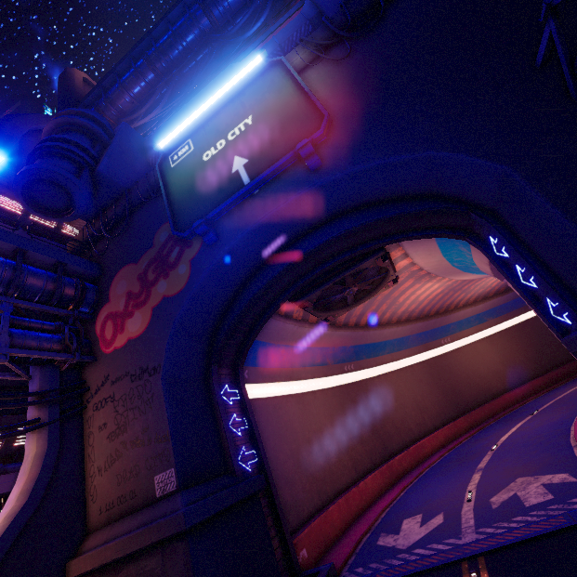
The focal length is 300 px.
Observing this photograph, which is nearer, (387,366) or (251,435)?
(251,435)

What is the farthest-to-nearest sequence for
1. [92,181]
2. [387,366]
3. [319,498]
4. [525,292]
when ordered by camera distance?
[387,366] → [319,498] → [92,181] → [525,292]

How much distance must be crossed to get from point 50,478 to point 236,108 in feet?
53.6

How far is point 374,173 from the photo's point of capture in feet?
34.5

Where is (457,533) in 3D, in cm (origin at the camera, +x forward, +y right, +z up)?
(1047, 592, -857)

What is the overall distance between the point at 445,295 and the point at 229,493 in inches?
1117

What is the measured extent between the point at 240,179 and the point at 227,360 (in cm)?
867

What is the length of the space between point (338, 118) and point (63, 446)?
16.5 metres

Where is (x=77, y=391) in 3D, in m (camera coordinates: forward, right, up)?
(12.61, -8.87, -4.33)

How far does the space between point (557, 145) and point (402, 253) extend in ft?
32.9

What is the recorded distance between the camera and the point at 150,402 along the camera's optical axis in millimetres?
11305

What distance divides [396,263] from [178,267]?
519 inches

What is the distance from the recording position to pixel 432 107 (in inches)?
378

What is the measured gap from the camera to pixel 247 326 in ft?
50.7

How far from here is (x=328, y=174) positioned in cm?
1071

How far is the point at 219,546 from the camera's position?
9.31 meters

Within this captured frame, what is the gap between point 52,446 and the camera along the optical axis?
1111 centimetres

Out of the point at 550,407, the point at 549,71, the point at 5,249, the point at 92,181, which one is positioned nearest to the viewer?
the point at 549,71

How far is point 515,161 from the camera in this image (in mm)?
8014

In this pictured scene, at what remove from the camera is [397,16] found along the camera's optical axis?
1146 cm

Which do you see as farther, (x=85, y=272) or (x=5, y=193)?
(x=5, y=193)

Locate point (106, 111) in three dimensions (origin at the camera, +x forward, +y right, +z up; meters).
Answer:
(34.00, -20.88, 20.28)

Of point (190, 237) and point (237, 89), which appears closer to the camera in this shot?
point (190, 237)
